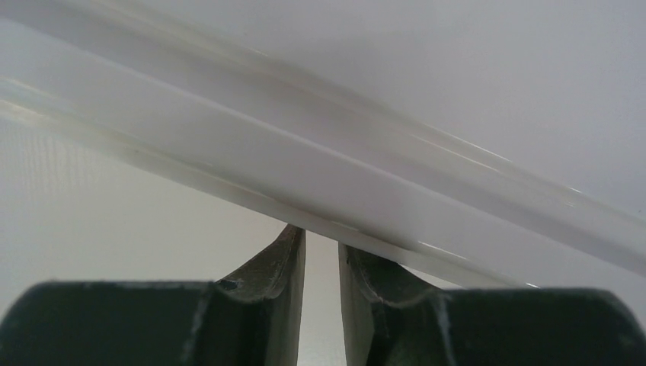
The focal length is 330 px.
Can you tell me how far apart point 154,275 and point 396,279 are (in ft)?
0.614

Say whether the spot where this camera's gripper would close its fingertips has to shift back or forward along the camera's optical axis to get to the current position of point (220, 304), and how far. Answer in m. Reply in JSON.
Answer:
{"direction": "back", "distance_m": 0.113}

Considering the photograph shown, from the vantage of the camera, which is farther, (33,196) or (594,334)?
(33,196)

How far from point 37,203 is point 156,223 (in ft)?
0.231

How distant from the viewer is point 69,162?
0.204m

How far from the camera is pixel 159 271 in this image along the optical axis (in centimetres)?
21.1

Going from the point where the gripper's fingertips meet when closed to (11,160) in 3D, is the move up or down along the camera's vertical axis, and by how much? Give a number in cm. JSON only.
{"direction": "up", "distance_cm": 3.1}

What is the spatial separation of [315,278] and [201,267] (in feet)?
0.249

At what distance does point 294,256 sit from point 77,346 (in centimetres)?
6.7

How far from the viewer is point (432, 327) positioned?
34 mm

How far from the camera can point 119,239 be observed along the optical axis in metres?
0.208

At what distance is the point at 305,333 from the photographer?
22.6 cm

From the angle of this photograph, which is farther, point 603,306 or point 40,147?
point 40,147

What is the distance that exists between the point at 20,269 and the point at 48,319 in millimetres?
233

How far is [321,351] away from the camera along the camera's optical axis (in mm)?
227

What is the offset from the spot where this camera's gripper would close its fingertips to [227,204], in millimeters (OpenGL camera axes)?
(-65, 2, -72)

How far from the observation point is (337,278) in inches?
9.01

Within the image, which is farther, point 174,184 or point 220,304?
point 174,184

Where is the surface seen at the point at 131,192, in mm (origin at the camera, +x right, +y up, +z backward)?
(-125, -6, -209)

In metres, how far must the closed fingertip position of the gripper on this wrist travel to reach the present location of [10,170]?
0.198

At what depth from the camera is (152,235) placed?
211 mm

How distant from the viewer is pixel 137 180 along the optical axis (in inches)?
8.27

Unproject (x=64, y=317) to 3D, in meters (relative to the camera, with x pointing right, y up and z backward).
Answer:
(-0.026, -0.013, -0.032)

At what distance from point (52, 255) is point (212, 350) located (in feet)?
0.755

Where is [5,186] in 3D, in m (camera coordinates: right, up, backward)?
(-0.194, -0.002, -0.197)
